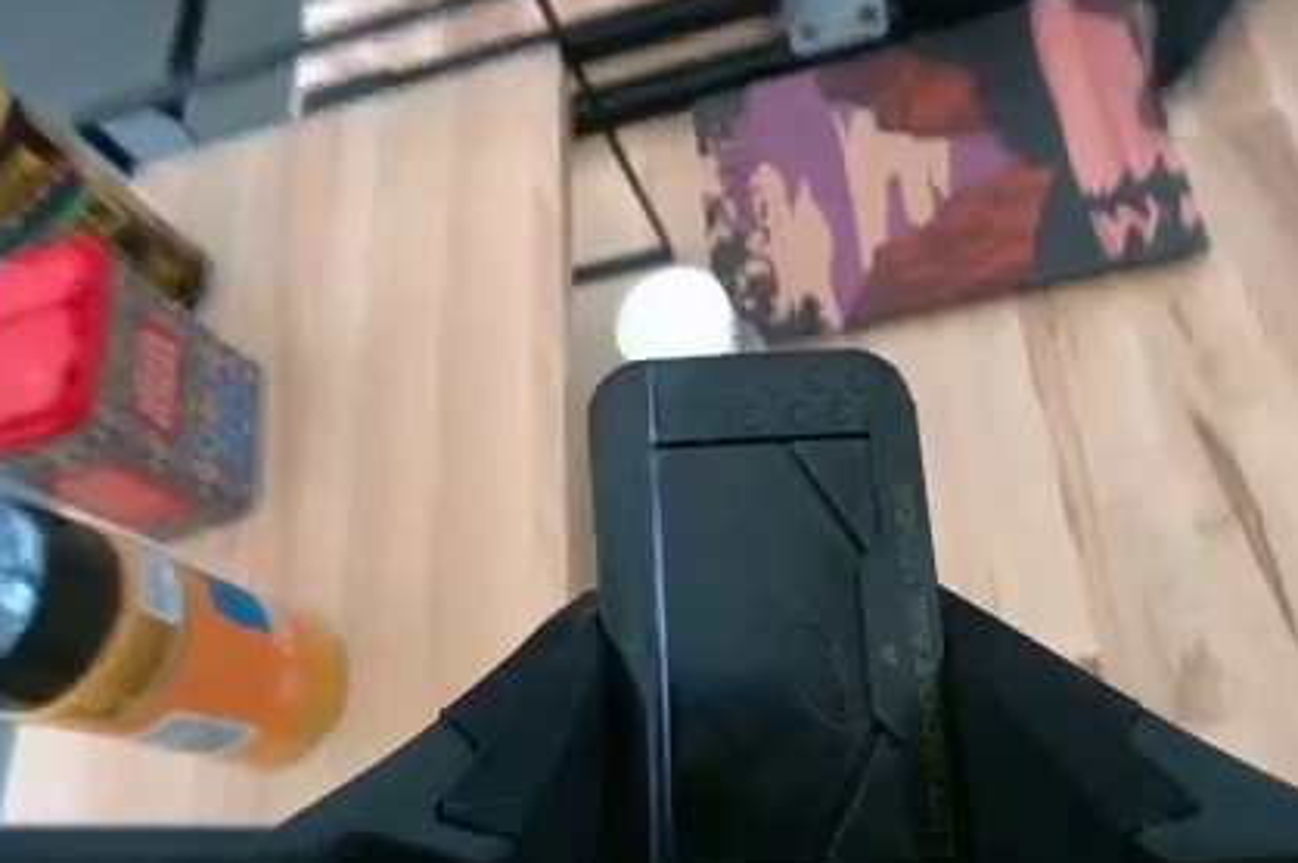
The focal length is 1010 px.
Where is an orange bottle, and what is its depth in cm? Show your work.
Position in the image: (45, 622)
Endpoints: (89, 730), (138, 541)
Size in pixels = √((138 - 89)² + (730 - 541)²) = 195 px
True size ≈ 4.4 cm
Depth = focal length · true size / size in pixels = 1010 · 4.4 / 195 = 22.8 cm
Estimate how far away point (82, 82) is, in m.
2.064
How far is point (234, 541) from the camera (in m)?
0.334
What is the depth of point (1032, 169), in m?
0.463
